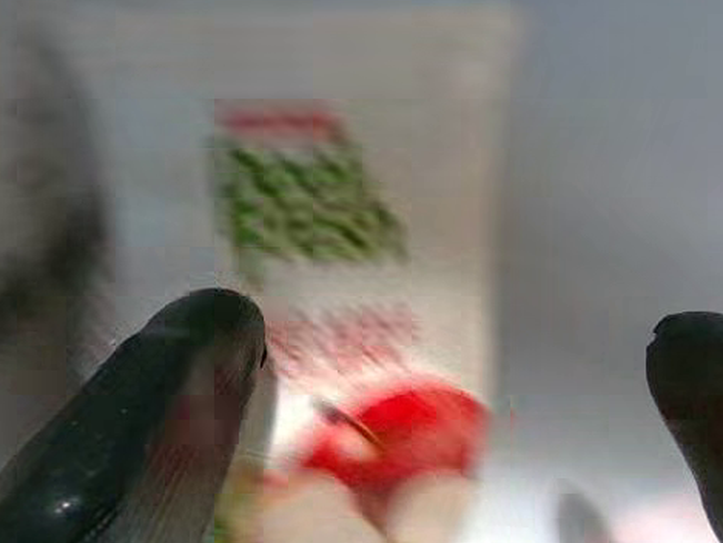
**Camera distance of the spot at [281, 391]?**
0.124 m.

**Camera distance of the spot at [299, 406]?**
0.125 m.

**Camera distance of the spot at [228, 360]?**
0.085 m.

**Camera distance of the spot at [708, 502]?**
0.085 m.

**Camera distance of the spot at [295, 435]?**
0.126 m.

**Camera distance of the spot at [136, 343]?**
0.076 m.

